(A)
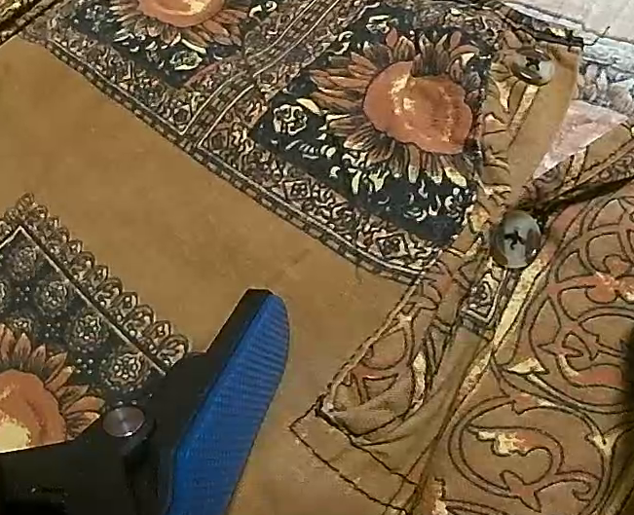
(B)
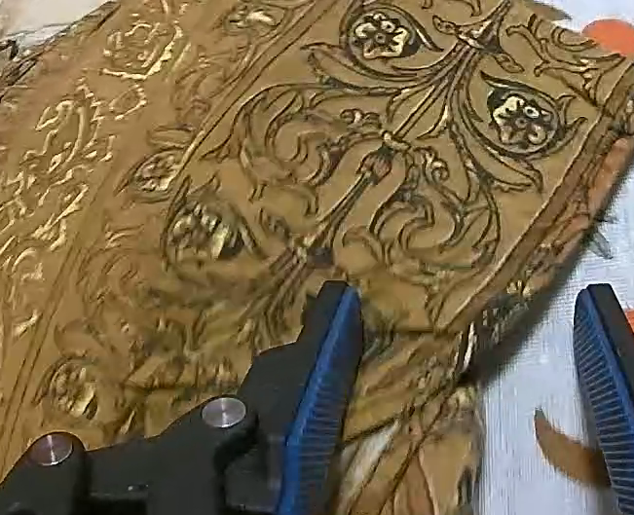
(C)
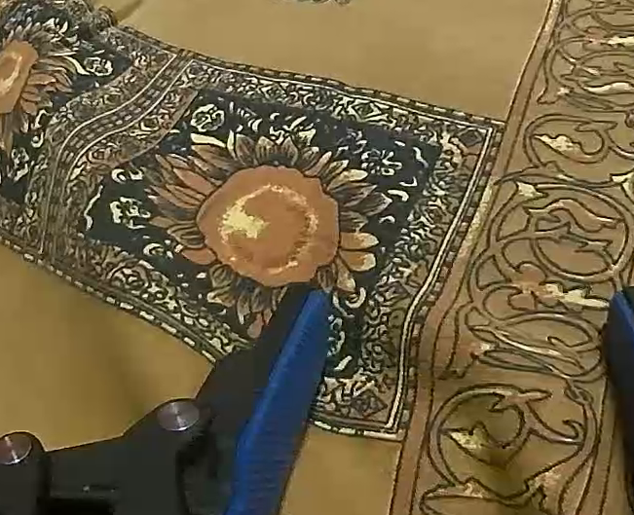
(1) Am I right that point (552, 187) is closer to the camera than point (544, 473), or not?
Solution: Nope.
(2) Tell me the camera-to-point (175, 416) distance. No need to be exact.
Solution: About 82mm.
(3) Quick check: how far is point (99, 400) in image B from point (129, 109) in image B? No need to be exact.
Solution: About 101mm.
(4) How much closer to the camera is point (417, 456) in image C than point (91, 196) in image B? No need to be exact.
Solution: 78mm.
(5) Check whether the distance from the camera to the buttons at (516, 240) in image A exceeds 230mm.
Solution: Nope.
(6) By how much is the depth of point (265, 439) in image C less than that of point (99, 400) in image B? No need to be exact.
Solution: 65mm.
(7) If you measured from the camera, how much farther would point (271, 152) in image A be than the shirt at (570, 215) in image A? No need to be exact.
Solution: About 25mm.
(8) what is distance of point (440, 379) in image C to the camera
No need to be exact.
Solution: About 113mm.
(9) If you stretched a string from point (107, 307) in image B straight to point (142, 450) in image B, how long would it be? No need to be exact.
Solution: About 94mm.
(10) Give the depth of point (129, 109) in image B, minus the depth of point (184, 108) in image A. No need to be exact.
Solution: 43mm.
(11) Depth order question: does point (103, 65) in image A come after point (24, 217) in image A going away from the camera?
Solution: Yep.
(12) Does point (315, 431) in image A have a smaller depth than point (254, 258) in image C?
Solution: Yep.
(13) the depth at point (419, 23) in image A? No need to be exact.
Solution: About 157mm.
